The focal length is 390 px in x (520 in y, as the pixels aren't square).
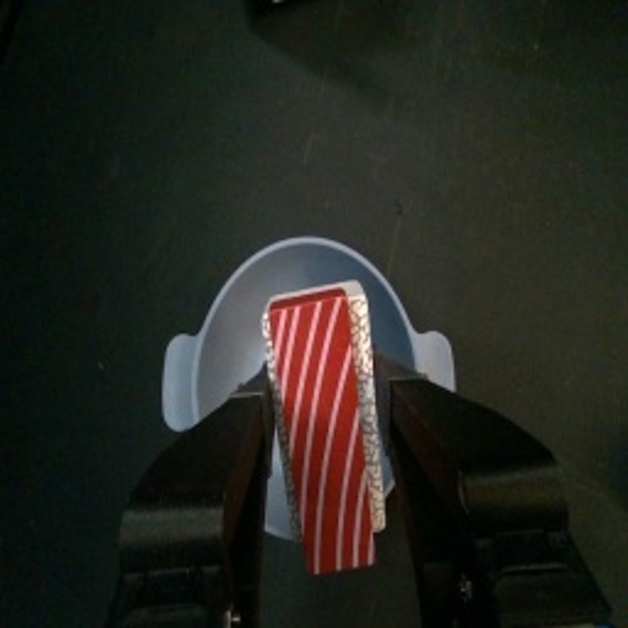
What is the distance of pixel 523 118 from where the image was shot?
0.247 meters

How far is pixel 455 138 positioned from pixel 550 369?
4.87 inches

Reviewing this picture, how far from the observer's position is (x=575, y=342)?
23.3 centimetres

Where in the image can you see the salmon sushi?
(327, 418)

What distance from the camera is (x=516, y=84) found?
250 mm

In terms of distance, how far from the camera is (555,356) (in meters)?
0.233

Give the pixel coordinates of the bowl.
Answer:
(217,344)

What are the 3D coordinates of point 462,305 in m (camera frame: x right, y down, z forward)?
(0.092, -0.005, 0.240)

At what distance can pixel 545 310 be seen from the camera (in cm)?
23.5

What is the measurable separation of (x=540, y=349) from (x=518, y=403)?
0.093 ft

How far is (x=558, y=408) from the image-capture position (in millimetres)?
231

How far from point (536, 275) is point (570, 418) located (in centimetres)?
6.8

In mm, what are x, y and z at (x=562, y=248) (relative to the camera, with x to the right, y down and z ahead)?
(154, -32, 236)

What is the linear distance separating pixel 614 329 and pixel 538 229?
64mm

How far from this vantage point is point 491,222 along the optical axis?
241mm

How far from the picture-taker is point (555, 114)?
0.808 ft
